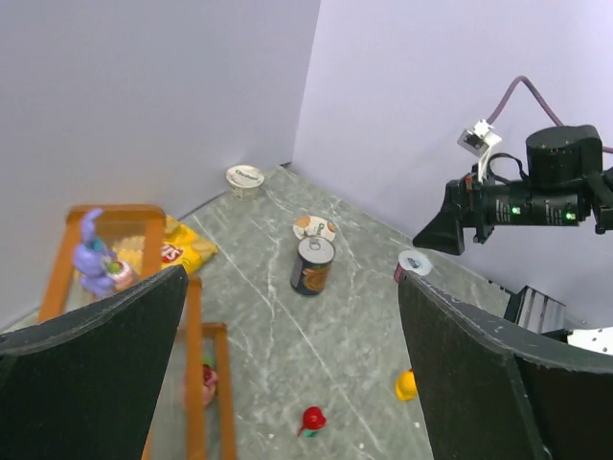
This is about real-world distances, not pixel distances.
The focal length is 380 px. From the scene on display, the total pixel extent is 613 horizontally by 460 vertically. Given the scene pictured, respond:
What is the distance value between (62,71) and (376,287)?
26.62 inches

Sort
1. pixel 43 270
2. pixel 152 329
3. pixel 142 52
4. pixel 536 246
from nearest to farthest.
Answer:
pixel 152 329, pixel 142 52, pixel 43 270, pixel 536 246

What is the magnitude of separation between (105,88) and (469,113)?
683 mm

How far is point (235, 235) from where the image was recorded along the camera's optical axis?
86.9cm

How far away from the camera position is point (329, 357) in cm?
68.6

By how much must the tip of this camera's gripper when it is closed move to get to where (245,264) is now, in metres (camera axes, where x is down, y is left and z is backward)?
(0.052, 0.122, -0.660)

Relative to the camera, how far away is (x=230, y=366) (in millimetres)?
642

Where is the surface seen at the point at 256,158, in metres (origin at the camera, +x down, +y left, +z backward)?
(-0.195, 0.130, -0.991)

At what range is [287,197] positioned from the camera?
1003 millimetres

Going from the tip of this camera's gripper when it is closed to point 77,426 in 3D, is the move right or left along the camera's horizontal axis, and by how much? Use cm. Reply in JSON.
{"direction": "left", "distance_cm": 4.4}

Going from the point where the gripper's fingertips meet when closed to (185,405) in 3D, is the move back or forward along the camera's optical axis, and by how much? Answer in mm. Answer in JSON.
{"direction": "forward", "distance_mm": 289}

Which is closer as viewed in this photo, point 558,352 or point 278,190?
point 558,352

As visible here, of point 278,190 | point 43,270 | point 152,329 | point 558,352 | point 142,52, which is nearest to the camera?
point 558,352

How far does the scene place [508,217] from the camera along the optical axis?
48.7 cm

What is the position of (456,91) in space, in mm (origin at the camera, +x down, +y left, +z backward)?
(-294, -315, -777)

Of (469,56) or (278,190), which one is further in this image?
(278,190)

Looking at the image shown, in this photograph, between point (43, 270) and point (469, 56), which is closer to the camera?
point (43, 270)

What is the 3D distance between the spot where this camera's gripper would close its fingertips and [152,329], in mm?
54

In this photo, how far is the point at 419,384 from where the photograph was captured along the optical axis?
0.120 metres

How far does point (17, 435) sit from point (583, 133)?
20.27 inches

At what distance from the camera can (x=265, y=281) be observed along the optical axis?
78.8 cm

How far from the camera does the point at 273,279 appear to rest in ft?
2.604

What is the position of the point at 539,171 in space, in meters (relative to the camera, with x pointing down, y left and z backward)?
(-0.072, -0.274, -0.434)

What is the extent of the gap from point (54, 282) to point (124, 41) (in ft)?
1.217

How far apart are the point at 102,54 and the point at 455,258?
2.877 feet

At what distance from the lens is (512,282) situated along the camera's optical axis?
3.037 feet

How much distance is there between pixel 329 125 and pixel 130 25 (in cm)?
55.8
